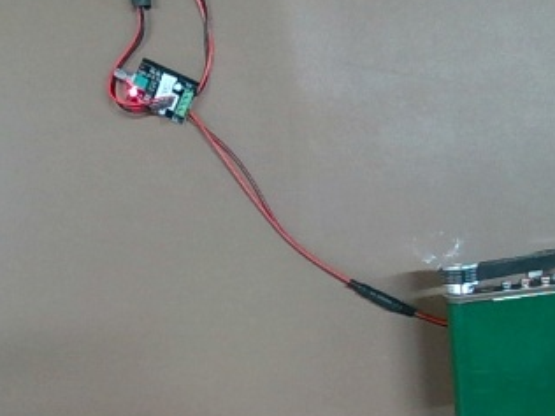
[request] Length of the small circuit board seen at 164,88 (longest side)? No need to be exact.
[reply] 5 cm
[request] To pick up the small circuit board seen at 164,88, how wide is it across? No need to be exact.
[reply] 3 cm
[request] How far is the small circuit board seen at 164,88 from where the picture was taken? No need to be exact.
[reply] 54 cm
